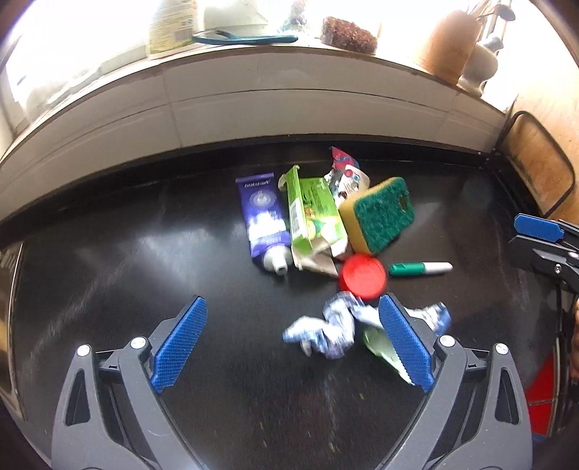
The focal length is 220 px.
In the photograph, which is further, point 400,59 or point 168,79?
point 400,59

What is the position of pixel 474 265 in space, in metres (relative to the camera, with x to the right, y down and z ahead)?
(0.282, 0.046, 0.253)

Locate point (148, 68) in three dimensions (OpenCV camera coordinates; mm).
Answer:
(-162, -191, 162)

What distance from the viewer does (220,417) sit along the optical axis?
0.149 metres

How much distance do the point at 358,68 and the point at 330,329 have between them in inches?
11.87

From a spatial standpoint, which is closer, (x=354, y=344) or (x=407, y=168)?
(x=354, y=344)

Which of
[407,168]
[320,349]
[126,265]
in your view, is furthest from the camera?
[407,168]

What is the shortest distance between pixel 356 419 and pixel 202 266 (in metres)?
0.230

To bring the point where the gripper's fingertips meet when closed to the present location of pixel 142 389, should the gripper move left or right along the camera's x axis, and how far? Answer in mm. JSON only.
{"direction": "left", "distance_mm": 45}

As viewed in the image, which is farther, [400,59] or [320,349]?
[400,59]

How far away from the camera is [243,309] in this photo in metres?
0.210

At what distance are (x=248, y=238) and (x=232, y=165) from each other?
124mm

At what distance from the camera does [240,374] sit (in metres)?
0.175

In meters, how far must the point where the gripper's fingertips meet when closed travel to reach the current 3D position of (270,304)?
0.093

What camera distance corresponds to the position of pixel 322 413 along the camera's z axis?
0.521 ft

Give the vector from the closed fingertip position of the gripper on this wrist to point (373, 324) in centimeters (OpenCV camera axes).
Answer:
(7.2, 4.1, 3.9)

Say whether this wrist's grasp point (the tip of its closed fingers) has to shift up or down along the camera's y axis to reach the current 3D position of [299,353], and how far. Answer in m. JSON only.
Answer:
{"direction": "down", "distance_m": 0.078}

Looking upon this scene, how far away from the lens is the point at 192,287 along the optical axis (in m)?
0.216

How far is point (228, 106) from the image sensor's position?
241 millimetres

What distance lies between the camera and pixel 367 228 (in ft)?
0.717

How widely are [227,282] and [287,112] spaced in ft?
0.739

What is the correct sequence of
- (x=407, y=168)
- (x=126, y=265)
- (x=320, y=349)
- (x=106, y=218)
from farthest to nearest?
(x=407, y=168)
(x=106, y=218)
(x=126, y=265)
(x=320, y=349)

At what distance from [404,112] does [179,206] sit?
365 millimetres

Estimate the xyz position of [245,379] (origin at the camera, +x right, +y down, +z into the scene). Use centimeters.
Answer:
(-4.2, 13.4, 17.3)

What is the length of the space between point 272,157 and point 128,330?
0.295m

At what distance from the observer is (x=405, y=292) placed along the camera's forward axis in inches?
9.00

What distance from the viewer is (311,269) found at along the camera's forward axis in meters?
0.209
